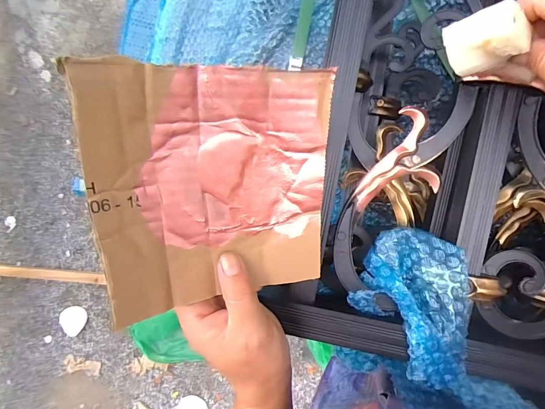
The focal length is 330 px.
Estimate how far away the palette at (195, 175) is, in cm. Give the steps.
Endpoints: (59, 72), (335, 72)
Physical size ~ 18.3 cm
Apparent size = 335 - 59 = 276 px
Distance from the camera = focal length * physical size / apparent size = 330 * 18.3 / 276 = 21.9 cm
